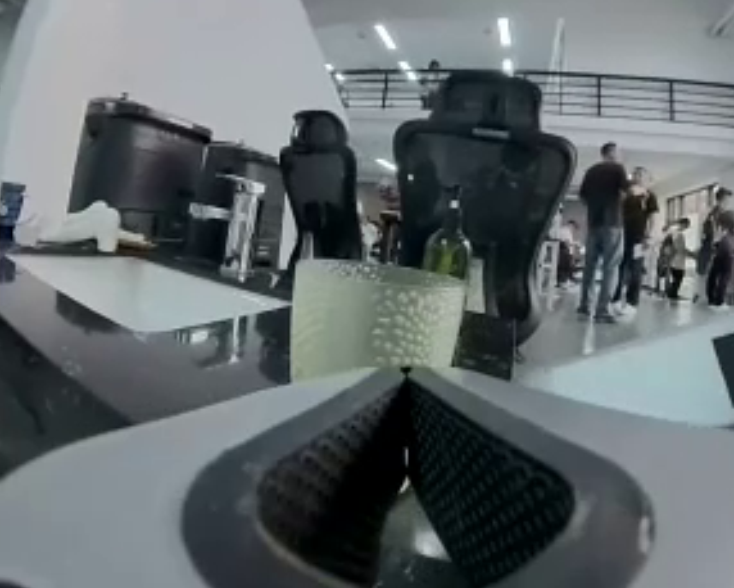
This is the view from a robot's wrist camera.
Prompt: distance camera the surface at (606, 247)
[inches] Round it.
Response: 131 in.

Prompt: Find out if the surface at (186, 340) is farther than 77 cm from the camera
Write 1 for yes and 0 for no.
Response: 0

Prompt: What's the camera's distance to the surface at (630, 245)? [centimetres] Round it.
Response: 376 cm.

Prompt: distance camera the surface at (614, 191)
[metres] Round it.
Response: 2.93 m.

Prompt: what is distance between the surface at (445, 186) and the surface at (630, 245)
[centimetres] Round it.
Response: 385 cm.

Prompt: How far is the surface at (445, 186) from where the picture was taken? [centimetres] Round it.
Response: 101 cm.

